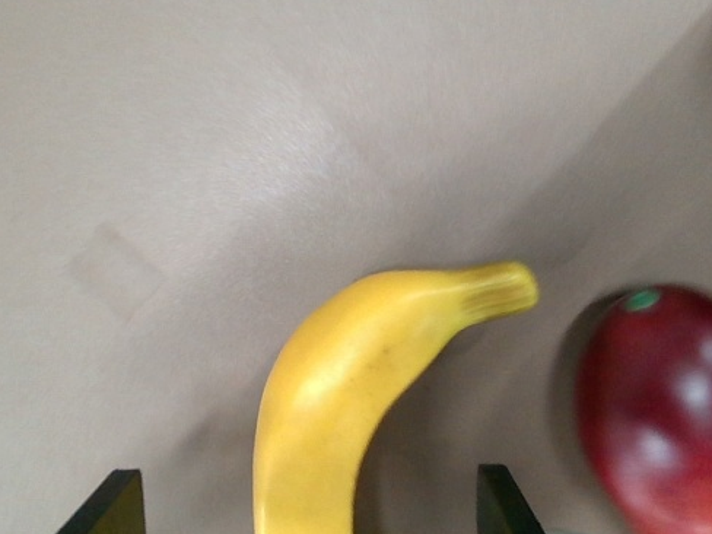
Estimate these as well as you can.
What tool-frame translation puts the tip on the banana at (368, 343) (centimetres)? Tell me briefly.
1.6 cm to the right, 3.9 cm up and 0.7 cm forward from the fingertips.

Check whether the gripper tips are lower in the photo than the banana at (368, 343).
Yes.

